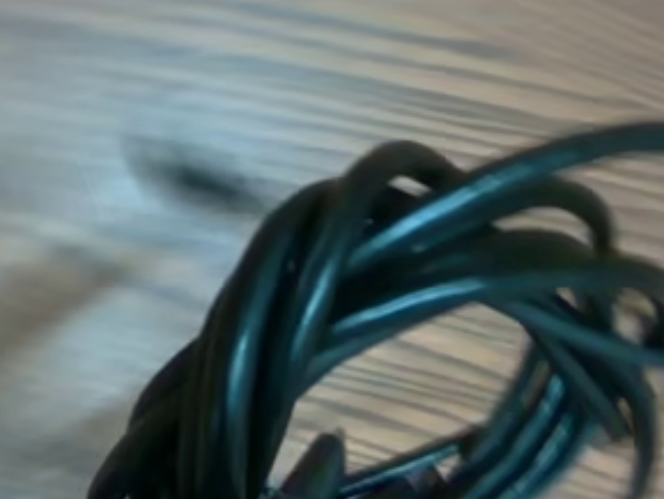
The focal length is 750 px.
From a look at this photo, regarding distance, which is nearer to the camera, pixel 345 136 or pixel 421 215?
pixel 421 215

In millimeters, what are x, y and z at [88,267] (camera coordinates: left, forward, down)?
(85, 253, 6)

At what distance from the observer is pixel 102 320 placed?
10.00 inches

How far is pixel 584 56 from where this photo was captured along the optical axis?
34.1 centimetres

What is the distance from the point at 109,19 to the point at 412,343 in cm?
16.8

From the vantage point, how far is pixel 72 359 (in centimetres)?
24.9

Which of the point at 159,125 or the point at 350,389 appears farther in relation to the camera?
the point at 350,389

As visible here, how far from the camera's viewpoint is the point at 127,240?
0.848 feet

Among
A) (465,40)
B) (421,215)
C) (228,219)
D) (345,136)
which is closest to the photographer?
(421,215)

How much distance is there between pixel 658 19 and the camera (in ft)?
1.175

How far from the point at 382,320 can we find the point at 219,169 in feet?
0.600

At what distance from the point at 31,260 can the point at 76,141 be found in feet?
0.147

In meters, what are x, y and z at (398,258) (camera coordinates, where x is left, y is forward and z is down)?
(-0.009, 0.104, 0.001)

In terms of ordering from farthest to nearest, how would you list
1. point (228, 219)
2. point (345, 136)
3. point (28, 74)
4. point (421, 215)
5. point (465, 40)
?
point (465, 40) → point (345, 136) → point (228, 219) → point (28, 74) → point (421, 215)

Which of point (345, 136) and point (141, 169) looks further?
point (345, 136)

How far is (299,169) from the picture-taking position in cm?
28.6

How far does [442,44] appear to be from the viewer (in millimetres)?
313

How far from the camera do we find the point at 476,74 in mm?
319

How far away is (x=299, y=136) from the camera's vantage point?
287 mm

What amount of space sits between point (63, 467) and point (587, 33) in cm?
28.0

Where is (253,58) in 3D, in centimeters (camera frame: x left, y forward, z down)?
(3.0, 28.1, -7.2)

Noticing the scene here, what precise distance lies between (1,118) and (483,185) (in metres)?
0.192

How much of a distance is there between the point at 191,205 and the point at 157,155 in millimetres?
22
